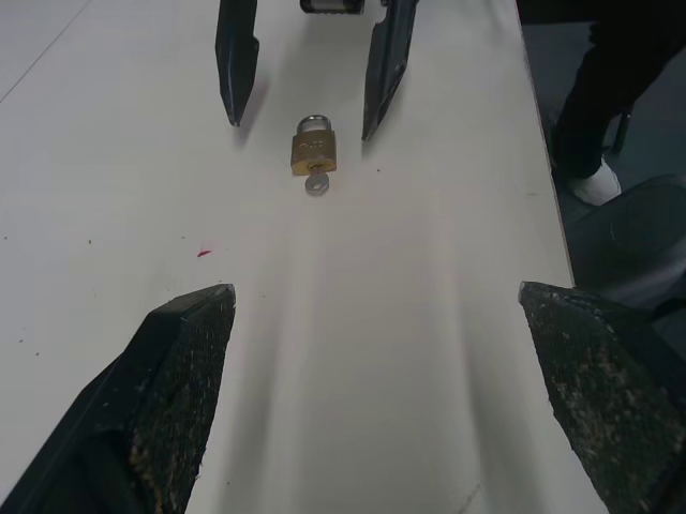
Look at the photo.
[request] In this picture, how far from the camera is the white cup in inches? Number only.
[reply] Not found
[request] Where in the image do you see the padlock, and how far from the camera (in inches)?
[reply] [313, 150], 8.8 inches
